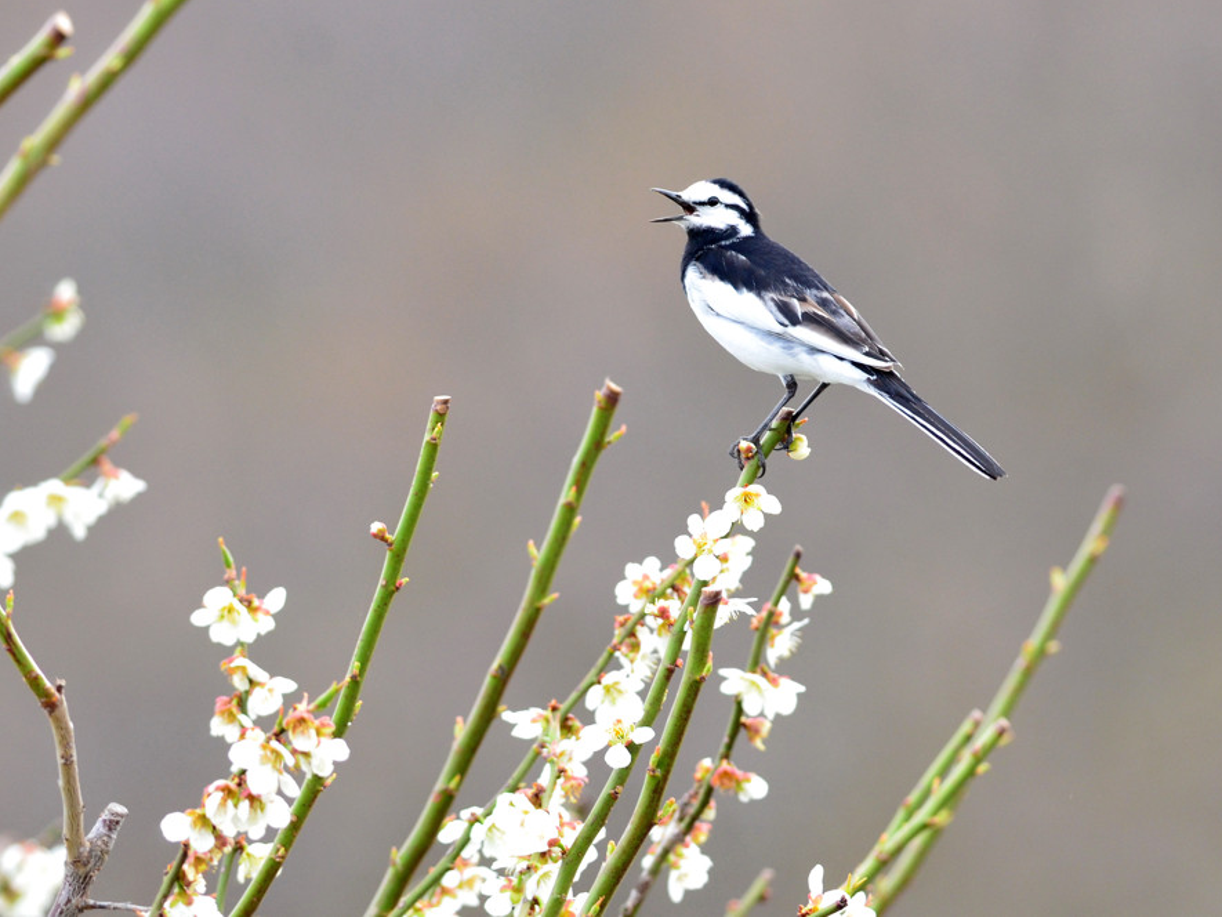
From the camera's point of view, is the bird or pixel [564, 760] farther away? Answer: The bird
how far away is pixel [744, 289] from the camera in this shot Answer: Roughly 0.796 m
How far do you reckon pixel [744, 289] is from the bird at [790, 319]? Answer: Roughly 0.032 m
